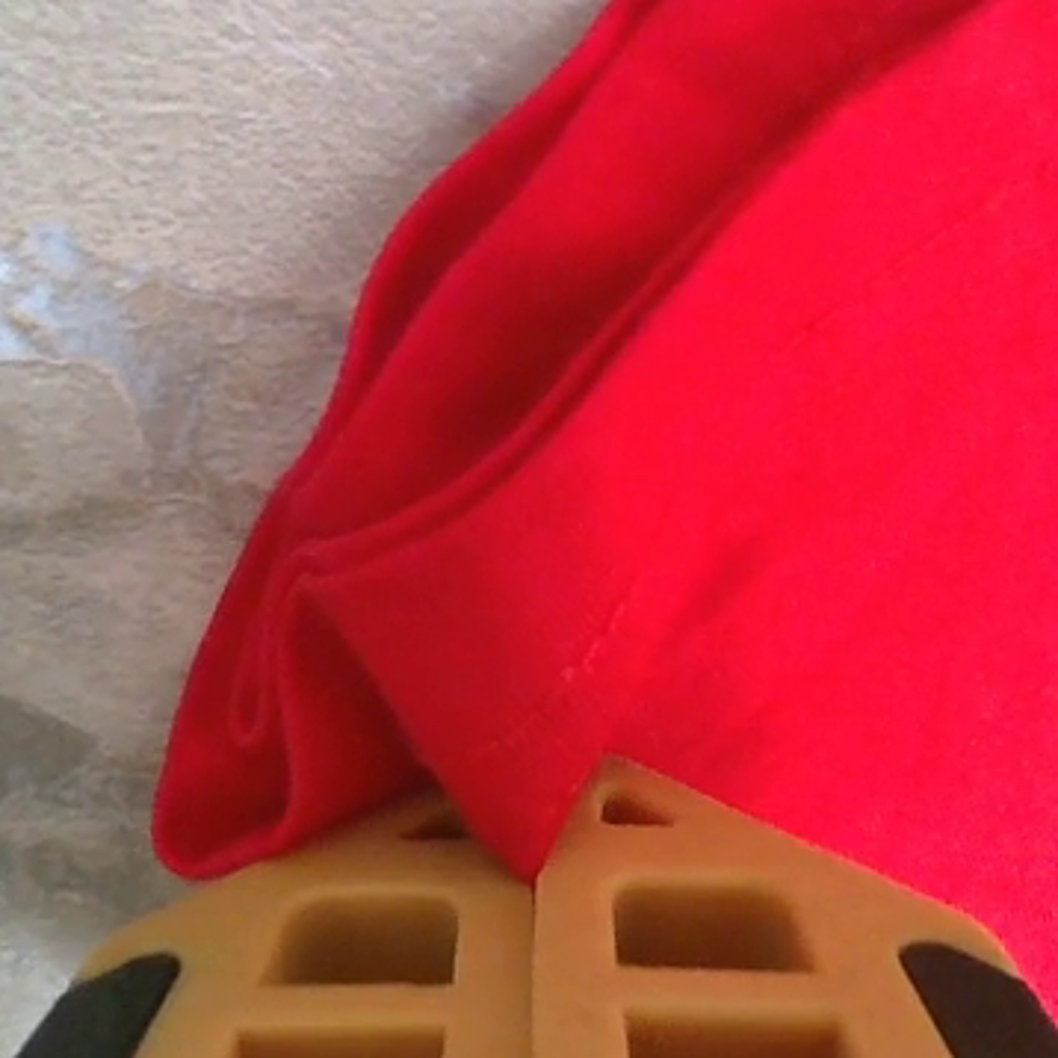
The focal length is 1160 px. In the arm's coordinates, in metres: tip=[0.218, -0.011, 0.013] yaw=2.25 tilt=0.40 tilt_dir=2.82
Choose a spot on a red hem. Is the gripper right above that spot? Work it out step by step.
Red hem: pixel (474, 698)
Spot straight below the gripper: (529, 814)
Offset right in the picture ≈ -0.009 m
Offset up in the picture ≈ 0.019 m
Picture right, in the arm's axes = (cos(yaw), sin(yaw)) = (cos(2.25), sin(2.25)) = (-0.628, 0.778)
Picture up, in the arm's axes = (-sin(yaw), cos(yaw)) = (-0.778, -0.628)
Move = offset right * picture right + offset up * picture up = -0.009 * (-0.628, 0.778) + 0.019 * (-0.778, -0.628) = (-0.009, -0.019) m
New position = tip + move = (0.218, -0.011) + (-0.009, -0.019) = (0.209, -0.030) m
Length of the move = sqrt((-0.009)^2 + (-0.019)^2) = 0.021 m
Lined up (within 0.02 m)? 0.021 >= 0.02, so no
